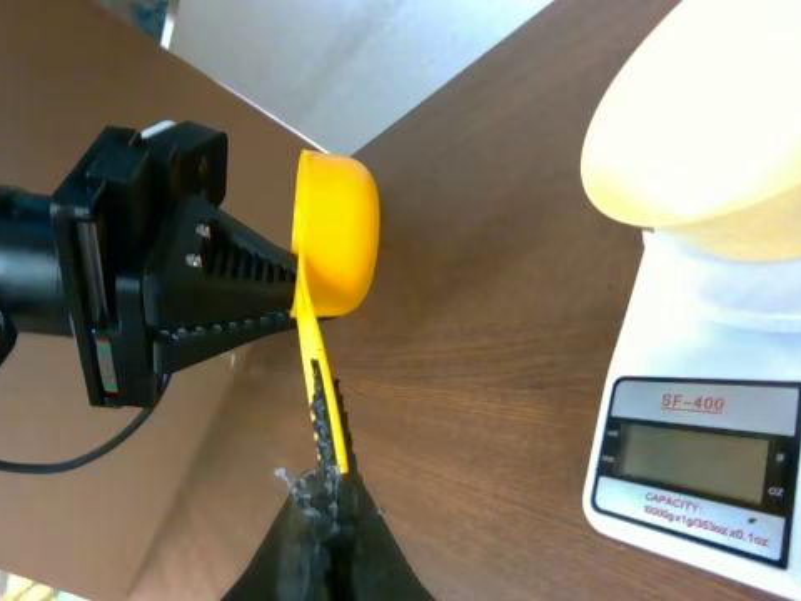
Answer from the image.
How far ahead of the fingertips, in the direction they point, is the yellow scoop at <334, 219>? The approach depth from the fingertips to the yellow scoop at <334, 219> is about 10.9 cm.
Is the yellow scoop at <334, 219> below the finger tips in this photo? No.
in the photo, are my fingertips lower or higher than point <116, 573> In the photo, the fingertips appear higher than point <116, 573>.
